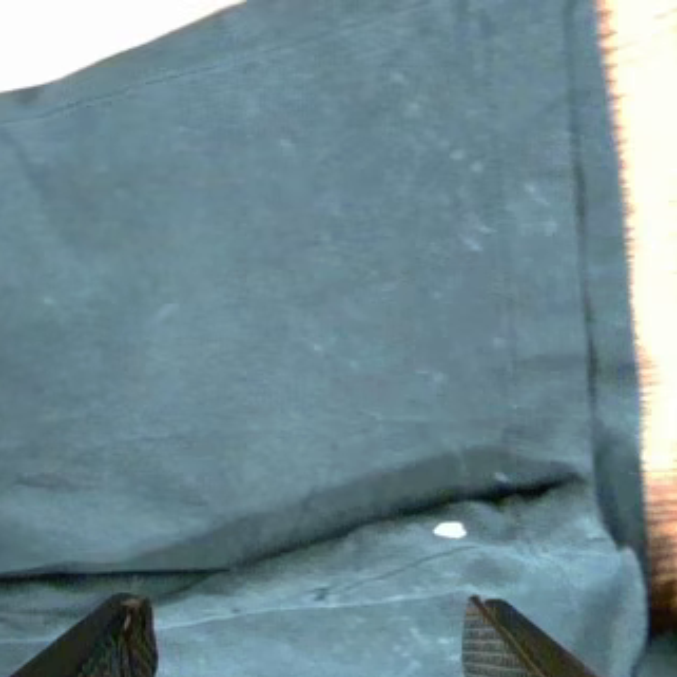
Q: How far apart sideways are the gripper tips and the long dark cloth garment @ (161, 330), and in what direction, in mm? No need to be exact. Format: JSON Positive means left.
A: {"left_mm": 51}
Q: Is the long dark cloth garment @ (161, 330) still farther away than 100 millimetres along the line the tool tip is pointing? Format: JSON
A: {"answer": true}
